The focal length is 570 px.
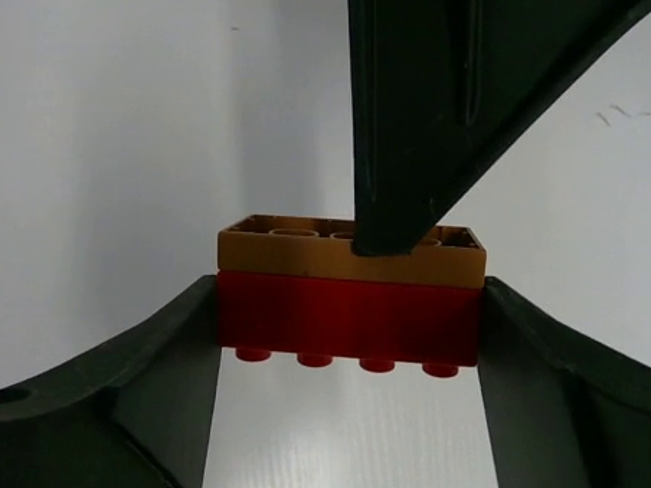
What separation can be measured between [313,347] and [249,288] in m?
0.021

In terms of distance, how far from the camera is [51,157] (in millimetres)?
314

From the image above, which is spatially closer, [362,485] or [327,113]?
[362,485]

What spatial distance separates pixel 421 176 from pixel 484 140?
0.049ft

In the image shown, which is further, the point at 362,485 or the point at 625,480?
the point at 362,485

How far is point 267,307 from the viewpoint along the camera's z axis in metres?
0.138

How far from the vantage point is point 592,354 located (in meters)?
0.093

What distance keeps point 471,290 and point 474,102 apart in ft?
0.148

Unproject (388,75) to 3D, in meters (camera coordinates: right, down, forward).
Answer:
(0.013, -0.034, 0.113)

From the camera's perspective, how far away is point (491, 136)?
0.374 feet

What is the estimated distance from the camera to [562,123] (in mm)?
379

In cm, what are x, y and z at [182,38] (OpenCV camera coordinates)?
(-8.7, -12.5, 34.1)

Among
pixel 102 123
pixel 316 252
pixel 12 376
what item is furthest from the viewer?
pixel 102 123

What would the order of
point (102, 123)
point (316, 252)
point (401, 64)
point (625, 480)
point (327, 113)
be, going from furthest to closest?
point (327, 113)
point (102, 123)
point (316, 252)
point (401, 64)
point (625, 480)

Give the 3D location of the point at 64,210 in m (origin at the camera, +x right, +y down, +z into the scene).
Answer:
(-0.139, -0.018, 0.309)

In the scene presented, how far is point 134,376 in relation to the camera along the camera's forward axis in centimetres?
8.9

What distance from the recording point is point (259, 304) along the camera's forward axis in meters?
0.138

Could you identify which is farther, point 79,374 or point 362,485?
point 362,485

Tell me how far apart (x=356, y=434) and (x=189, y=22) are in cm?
26.1

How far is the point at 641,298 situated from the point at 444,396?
153 mm

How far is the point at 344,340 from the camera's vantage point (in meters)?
0.137

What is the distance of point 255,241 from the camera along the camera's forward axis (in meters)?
0.136

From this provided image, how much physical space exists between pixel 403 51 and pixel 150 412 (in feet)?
0.265
